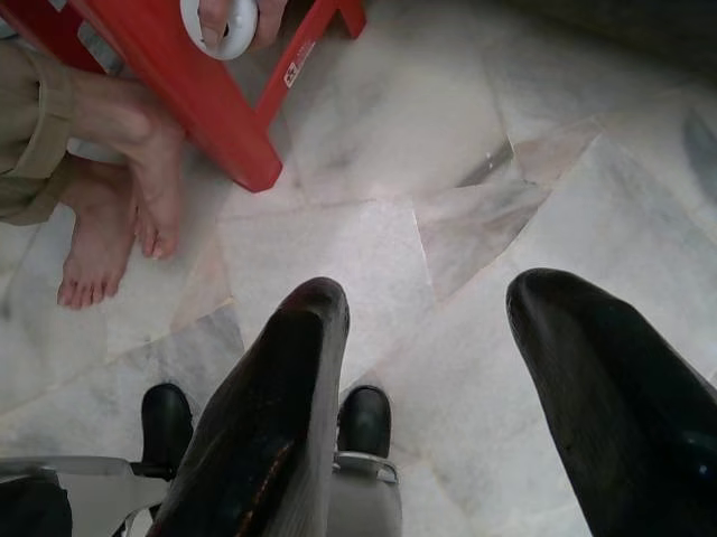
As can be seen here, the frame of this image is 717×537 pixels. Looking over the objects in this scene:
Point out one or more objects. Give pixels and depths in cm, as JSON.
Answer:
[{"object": "small white controller", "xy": [239, 38], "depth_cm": 35.1}]

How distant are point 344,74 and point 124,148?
1.164 feet

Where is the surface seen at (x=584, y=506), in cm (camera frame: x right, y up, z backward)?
(3.6, -3.8, -7.1)

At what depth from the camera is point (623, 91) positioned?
0.699 m

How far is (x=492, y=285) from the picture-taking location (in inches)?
26.05

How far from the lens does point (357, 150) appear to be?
69.8 centimetres

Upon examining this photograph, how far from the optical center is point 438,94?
0.708 m

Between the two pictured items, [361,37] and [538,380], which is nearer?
[538,380]

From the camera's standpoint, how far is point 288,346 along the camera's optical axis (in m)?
0.068

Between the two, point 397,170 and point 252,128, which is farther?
point 397,170

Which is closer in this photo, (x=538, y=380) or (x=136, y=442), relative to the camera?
(x=538, y=380)

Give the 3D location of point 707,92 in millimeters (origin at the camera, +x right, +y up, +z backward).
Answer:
(539, 267, -697)

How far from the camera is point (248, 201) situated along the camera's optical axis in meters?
0.702

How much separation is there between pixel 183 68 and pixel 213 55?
0.087 meters

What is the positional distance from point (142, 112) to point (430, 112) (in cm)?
41.2

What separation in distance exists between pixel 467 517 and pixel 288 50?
67.6cm

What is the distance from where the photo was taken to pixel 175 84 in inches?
17.39

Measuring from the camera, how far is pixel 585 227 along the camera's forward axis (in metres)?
0.666
